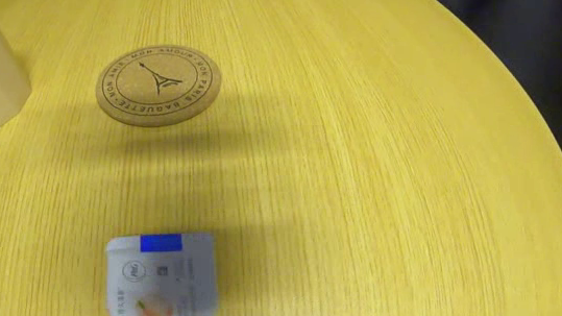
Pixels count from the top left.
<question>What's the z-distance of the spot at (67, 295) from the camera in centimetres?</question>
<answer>12.8</answer>
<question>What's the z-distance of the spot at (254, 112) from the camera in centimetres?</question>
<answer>22.9</answer>
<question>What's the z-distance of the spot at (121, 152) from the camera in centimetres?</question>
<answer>18.9</answer>
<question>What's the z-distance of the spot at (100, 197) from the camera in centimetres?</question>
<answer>16.6</answer>
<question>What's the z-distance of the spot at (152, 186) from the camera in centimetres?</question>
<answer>17.9</answer>
